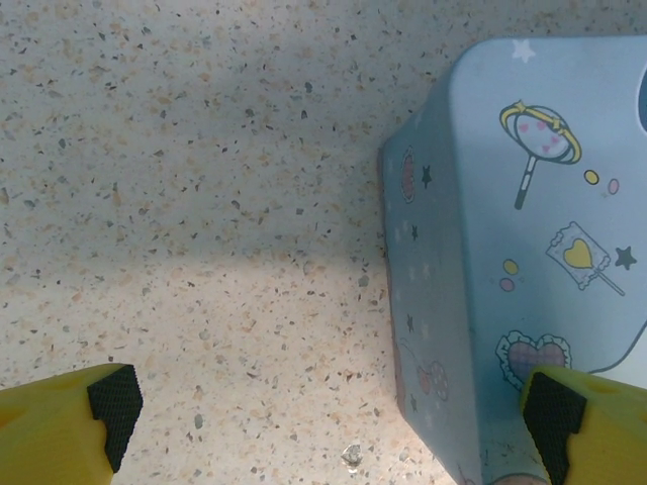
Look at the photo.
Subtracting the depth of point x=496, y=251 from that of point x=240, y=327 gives 6.3 centimetres.
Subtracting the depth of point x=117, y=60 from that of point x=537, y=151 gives -5.8 centimetres.
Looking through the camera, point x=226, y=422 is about 15.4 centimetres away.
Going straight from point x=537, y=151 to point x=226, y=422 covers 14.3 centimetres.
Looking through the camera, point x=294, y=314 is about 15.9 centimetres away.
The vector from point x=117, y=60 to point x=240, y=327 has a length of 11.7 centimetres.
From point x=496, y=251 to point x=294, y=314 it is 8.9 centimetres.
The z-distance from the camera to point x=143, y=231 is 15.3 centimetres.
